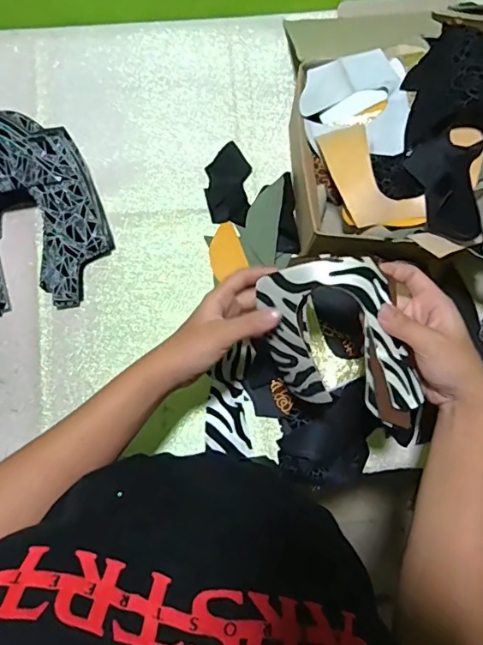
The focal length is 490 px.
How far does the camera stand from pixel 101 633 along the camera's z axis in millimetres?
186

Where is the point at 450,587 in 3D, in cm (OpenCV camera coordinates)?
(14.8, 18.8, 34.6)

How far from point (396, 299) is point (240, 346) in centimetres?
18.1

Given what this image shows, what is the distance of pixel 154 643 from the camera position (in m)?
0.190

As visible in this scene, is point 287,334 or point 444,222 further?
point 444,222

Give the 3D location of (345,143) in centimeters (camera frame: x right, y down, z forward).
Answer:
(10.8, -18.5, 50.6)

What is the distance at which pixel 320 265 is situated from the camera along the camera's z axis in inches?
14.95

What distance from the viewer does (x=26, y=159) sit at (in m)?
0.530

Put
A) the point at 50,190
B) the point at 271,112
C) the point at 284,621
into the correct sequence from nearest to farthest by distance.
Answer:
the point at 284,621 < the point at 50,190 < the point at 271,112

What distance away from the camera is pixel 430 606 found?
0.347 m

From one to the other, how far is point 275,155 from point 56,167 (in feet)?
0.880

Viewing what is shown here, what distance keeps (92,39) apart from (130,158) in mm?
185

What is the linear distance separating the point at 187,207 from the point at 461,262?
34.2 cm

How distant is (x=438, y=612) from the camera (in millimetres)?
343

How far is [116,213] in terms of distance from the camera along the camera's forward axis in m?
0.603

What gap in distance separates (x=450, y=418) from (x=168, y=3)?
62.7 centimetres

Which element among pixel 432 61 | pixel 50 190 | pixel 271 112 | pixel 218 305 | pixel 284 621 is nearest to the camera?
pixel 284 621

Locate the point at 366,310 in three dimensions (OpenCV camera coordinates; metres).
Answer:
(0.098, -0.009, 0.380)

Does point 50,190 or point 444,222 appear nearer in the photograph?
point 444,222

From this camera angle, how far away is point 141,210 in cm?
60.8

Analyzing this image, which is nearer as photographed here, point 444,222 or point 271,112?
point 444,222

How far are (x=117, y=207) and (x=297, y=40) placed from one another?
329 mm

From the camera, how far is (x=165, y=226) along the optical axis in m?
0.605
